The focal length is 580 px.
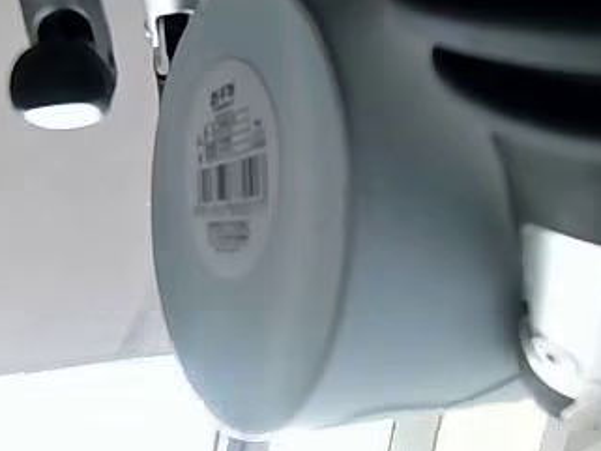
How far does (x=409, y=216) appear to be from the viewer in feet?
0.270

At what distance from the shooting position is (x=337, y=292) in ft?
0.267

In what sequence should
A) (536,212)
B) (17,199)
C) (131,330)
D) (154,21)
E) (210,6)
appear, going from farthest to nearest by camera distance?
1. (131,330)
2. (17,199)
3. (154,21)
4. (210,6)
5. (536,212)

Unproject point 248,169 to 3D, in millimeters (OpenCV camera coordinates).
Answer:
(-9, -9, 94)

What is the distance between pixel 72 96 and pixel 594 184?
0.098 m

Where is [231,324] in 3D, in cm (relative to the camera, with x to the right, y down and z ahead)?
(-1.2, 1.7, 10.1)

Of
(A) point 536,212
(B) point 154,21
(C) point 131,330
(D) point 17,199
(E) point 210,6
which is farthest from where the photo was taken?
(C) point 131,330

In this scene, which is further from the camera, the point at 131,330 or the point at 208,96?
the point at 131,330

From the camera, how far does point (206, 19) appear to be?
103 mm

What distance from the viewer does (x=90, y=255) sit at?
1.094m

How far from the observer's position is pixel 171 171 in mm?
120

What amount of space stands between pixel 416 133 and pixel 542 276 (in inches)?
1.06

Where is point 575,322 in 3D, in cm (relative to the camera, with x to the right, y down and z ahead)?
(3.8, 1.3, 8.3)

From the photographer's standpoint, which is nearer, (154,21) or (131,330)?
(154,21)

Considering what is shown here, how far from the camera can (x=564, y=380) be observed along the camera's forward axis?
0.090 metres

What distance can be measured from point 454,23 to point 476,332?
4.8 centimetres

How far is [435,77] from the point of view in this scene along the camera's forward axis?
0.252 ft

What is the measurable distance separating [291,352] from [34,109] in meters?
0.076

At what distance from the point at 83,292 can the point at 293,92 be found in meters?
1.114

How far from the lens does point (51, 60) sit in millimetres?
115

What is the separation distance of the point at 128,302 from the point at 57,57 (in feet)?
3.651

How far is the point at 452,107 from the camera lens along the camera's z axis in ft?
0.268

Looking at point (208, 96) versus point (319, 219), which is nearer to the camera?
point (319, 219)
